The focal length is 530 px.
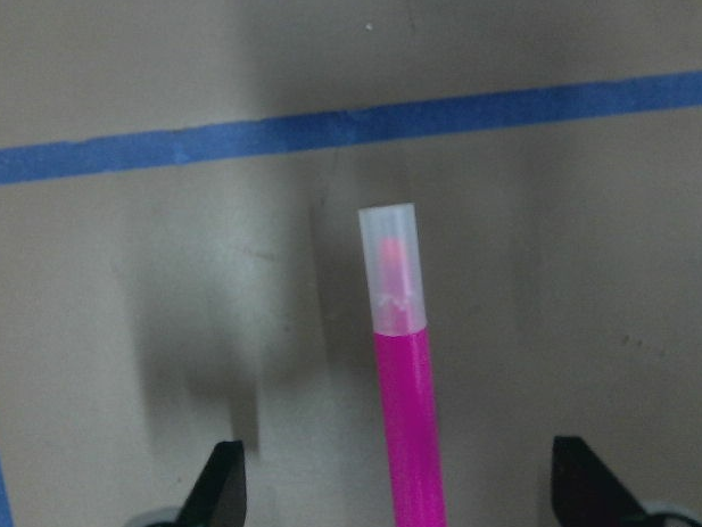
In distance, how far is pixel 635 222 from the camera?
0.520 feet

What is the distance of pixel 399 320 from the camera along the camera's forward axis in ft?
0.491

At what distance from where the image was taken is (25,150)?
0.489ft

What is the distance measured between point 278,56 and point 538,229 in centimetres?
9.1

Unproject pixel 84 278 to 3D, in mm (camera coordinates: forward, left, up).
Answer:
(154, 77, -4)

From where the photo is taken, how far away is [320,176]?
0.502 ft

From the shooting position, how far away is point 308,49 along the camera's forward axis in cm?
14.9

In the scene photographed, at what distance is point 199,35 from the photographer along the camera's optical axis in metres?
0.147

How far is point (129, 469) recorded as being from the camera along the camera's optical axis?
6.35 inches

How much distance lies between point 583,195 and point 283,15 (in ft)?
0.331

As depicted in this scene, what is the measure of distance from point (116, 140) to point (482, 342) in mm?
122

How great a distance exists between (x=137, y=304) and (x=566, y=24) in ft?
0.487

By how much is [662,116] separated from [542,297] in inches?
2.52

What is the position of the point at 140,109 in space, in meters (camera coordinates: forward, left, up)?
(0.149, 0.059, 0.043)

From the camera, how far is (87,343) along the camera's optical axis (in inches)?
6.16

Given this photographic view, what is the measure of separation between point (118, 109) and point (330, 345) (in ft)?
0.297

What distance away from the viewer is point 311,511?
6.50 inches

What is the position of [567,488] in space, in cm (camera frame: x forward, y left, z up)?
(13.5, -5.6, -5.8)
